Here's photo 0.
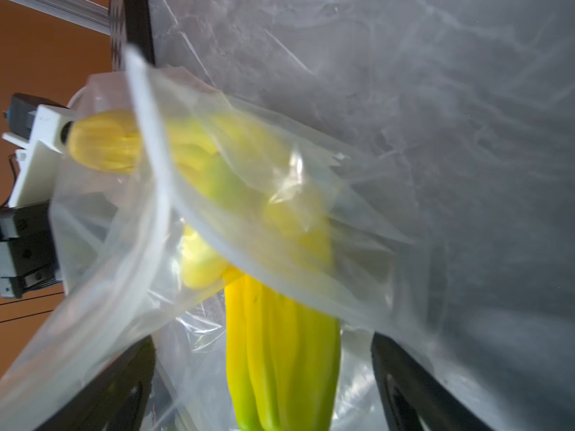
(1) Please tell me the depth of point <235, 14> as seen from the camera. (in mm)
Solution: That's 206mm.
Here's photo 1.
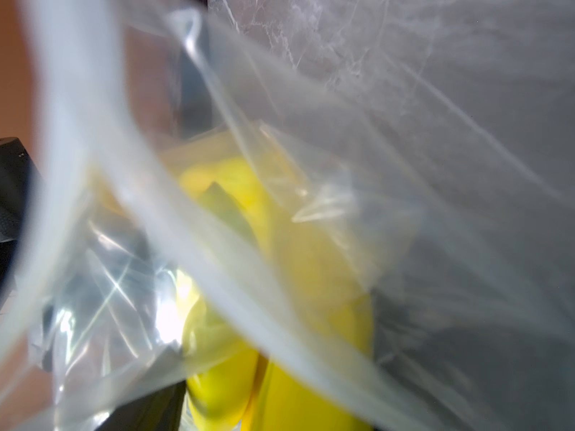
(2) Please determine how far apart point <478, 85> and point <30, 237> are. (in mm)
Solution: 290mm or so.
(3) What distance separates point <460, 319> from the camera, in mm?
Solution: That's 83mm.
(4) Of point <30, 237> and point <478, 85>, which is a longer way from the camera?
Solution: Farther: point <30, 237>
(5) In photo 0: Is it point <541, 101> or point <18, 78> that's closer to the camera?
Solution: point <541, 101>
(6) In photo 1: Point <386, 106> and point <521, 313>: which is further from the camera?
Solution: Point <386, 106>, by depth.
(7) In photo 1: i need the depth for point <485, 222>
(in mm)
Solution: Around 78mm.
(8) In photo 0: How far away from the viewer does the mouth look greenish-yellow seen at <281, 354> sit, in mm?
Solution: Its depth is about 100mm.
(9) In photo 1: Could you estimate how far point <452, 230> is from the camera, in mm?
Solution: Point <452, 230> sits about 85mm away.
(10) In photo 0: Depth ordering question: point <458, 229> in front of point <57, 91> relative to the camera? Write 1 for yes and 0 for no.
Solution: 1
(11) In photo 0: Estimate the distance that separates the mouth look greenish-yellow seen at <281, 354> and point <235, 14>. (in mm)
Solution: approx 247mm
